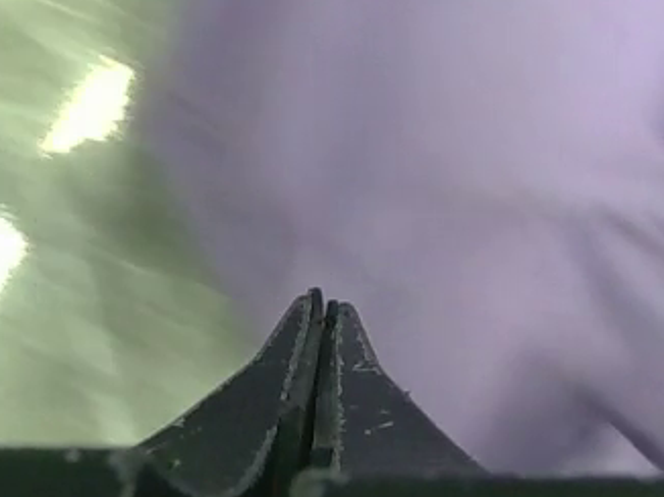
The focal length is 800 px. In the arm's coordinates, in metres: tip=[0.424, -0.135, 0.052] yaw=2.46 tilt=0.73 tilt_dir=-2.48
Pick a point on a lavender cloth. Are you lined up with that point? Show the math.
Lavender cloth: pixel (595, 60)
Going straight down, the gripper lands at: (302, 268)
Error right in the image ≈ 0.071 m
Error up in the image ≈ 0.049 m
Image right, in the arm's axes = (cos(yaw), sin(yaw)) = (cos(2.46), sin(2.46)) = (-0.777, 0.630)
Image up, in the arm's axes = (-sin(yaw), cos(yaw)) = (-0.630, -0.777)
Move = error right · image right + error up · image up = 0.071 · (-0.777, 0.630) + 0.049 · (-0.630, -0.777) = (-0.086, 0.007) m
New position = tip + move = (0.424, -0.135) + (-0.086, 0.007) = (0.338, -0.128) m
Length of the move = √((-0.086)² + 0.007²) = 0.086 m
Lined up (within 0.02 m)? 0.086 ≥ 0.02, so no
